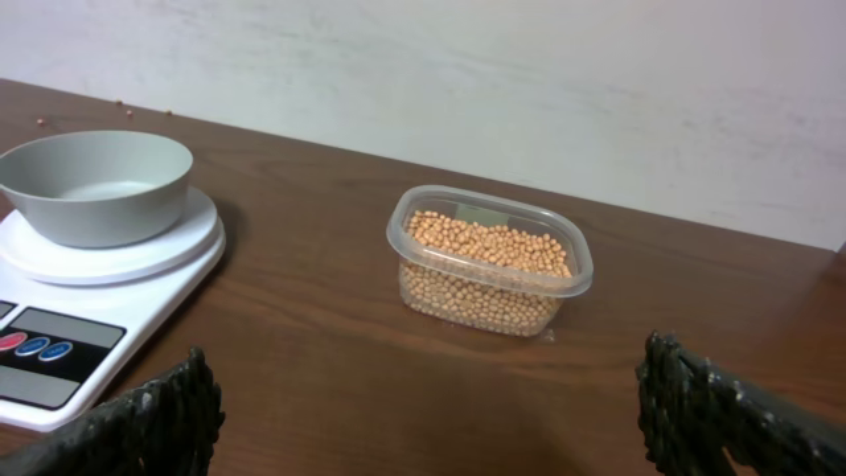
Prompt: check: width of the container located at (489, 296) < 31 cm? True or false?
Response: True.

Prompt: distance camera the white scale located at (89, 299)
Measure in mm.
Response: 277 mm.

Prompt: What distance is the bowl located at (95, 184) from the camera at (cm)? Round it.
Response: 35 cm.

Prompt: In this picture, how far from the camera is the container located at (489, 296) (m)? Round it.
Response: 0.32 m.

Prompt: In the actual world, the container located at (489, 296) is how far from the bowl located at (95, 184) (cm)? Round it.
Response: 33 cm.

